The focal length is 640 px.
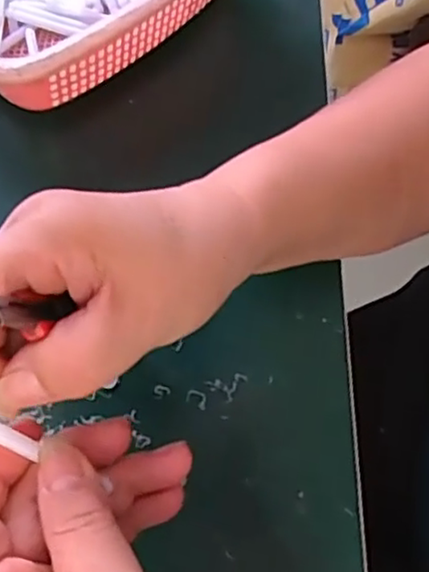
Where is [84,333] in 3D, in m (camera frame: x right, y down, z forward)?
(-0.043, 0.015, 0.208)

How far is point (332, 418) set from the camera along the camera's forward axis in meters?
0.33

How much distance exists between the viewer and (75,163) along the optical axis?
1.267 ft

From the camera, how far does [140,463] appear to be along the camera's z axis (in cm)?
24.6

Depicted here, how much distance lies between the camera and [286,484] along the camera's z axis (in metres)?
0.32

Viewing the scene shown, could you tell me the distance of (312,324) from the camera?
1.131 ft

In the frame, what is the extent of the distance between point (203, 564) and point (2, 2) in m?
0.34

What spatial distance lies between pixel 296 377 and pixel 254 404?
2.6 cm

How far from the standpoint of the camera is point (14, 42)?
0.38 m

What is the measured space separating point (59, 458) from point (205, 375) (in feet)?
0.39

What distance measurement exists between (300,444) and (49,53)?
0.741 ft

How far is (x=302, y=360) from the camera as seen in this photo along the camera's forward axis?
33.9 centimetres

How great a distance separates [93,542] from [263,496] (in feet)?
0.41

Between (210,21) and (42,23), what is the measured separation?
10.7 cm

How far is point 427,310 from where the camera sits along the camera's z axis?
19.33 inches

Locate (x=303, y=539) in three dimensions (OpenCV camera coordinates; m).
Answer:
(0.038, 0.113, 0.312)

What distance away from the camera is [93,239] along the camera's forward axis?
0.21m

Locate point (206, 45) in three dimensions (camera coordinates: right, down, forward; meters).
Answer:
(-0.006, -0.157, 0.408)
